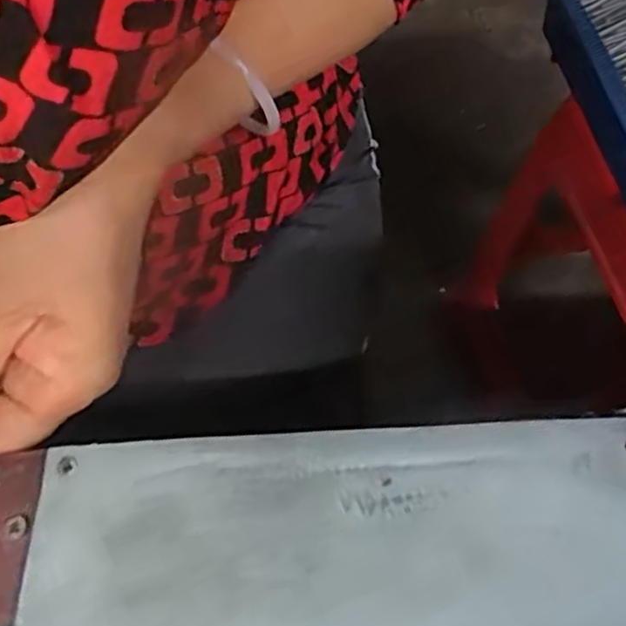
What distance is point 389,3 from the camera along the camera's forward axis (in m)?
0.30

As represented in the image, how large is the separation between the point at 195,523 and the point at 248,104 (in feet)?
0.50

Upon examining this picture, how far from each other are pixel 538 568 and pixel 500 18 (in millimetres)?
1229

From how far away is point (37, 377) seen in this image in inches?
9.43

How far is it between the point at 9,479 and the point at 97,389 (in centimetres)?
3.8

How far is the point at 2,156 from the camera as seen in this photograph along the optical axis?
7.93 inches

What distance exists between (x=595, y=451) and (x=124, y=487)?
15.0 centimetres

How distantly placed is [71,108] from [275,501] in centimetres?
13.2

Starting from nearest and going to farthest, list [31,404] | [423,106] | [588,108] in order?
[31,404]
[588,108]
[423,106]

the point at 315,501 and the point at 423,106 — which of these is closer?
the point at 315,501

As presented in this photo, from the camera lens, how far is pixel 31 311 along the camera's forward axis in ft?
0.75

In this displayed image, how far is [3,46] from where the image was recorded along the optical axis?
0.576 ft

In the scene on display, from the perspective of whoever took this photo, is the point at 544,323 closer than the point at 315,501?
No

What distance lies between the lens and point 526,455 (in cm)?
23.0

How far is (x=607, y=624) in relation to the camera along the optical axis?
0.687ft

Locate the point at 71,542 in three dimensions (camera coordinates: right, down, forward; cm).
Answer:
(-7.1, 6.5, 22.8)

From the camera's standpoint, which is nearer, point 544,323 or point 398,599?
point 398,599

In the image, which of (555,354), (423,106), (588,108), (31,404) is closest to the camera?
(31,404)

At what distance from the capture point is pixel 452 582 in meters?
0.22

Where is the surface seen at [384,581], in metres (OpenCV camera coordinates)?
(0.022, 0.075, 0.219)

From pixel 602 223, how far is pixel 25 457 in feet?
1.42

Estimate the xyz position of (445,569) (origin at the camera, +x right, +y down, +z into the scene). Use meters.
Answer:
(0.040, 0.073, 0.219)

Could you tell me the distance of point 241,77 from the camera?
0.870 feet
